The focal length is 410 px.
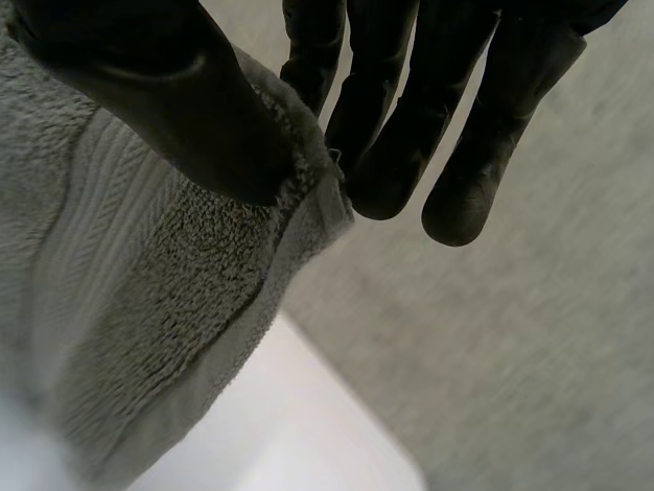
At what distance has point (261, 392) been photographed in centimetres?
57.4

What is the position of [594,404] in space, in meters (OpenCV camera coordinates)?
(0.408, 0.243, 0.626)

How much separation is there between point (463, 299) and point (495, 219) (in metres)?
0.137

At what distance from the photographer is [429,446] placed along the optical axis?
71.1 centimetres

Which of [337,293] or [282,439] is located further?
[337,293]

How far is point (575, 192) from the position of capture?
0.606 meters

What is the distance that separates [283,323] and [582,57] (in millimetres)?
627

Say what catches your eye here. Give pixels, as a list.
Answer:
- towel (140,278)

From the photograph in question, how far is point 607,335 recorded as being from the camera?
24.08 inches

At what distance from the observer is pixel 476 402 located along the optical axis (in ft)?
2.232

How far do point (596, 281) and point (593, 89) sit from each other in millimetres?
279

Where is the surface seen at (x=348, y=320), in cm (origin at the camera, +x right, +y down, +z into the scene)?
(3.8, 13.3, 73.4)

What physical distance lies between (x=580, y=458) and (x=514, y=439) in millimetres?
95

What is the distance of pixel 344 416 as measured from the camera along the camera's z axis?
672 millimetres

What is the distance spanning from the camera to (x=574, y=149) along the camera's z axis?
0.602 m

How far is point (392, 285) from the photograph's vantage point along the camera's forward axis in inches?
27.73
